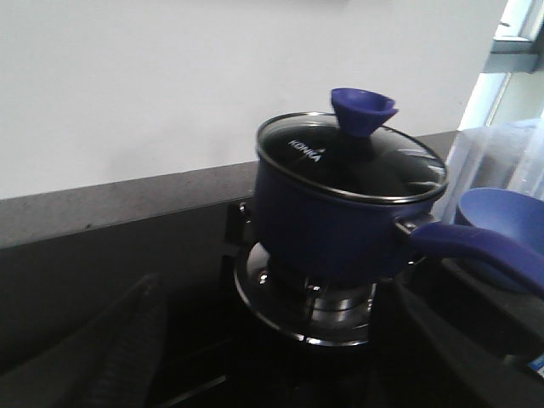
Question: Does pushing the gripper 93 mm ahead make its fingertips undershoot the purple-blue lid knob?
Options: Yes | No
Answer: Yes

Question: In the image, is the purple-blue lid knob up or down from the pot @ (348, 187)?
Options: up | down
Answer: up

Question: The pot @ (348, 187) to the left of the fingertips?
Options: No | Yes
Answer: No

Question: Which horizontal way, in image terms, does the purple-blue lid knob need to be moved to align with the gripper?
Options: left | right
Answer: left

